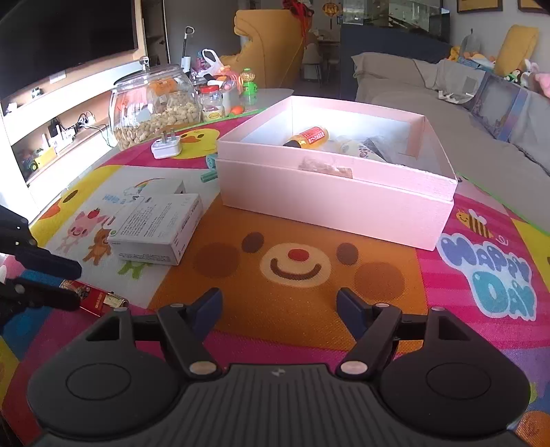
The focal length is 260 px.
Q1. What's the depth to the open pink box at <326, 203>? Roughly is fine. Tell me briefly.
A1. It's roughly 20 centimetres from the lens.

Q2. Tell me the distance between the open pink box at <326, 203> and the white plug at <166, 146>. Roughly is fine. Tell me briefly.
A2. About 27 centimetres.

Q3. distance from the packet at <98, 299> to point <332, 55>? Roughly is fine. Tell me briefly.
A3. My estimate is 421 centimetres.

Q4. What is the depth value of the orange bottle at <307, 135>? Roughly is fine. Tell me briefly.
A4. 31 centimetres from the camera.

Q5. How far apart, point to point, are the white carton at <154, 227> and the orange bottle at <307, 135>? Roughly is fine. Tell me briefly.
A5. I'd say 22 centimetres.

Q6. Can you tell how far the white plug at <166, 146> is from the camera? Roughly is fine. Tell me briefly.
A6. Its depth is about 34 centimetres.

